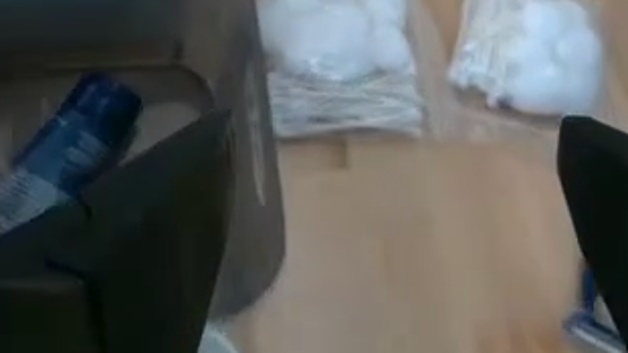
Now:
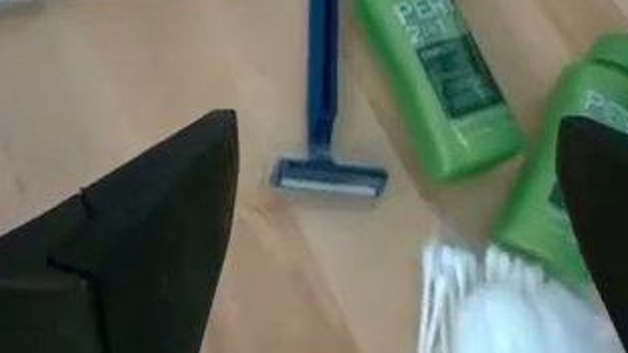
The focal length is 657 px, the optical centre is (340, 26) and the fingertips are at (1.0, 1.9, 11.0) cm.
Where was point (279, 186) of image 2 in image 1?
[568, 331]
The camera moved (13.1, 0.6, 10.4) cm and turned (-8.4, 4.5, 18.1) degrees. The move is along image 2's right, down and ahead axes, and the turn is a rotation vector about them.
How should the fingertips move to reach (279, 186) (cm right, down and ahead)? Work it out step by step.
In image 1: (568, 331)
Lens distortion: small
Corrected for the turn = (568, 331) rotated by (8.4, -4.5, -18.1) degrees = (566, 145)
Parallax in x = 566 − 279 = 287 px
Pixels from centre = 566 − 340 = 226 px
Depth = (focal length × move right − pixels from centre × move ahead) / parallax = (657 × 13.1 − 226 × 10.4) / 287 = (8606.7 − 2350.4) / 287 = 6256.3 / 287 = 21.8 cm
Right of the camera = (x − centre x) × depth / focal length = (279 − 340) × 21.8 / 657 = -2.0 cm
Down from the camera = (y − centre y) × depth / focal length = (186 − 26) × 21.8 / 657 = 5.3 cm
Offset = (right, down, depth) − fingertips = (-2.0, 5.3, 21.8) − (1.0, 1.9, 11.0) = (-3.0, 3.4, 10.8) cm
Between the fingers? no
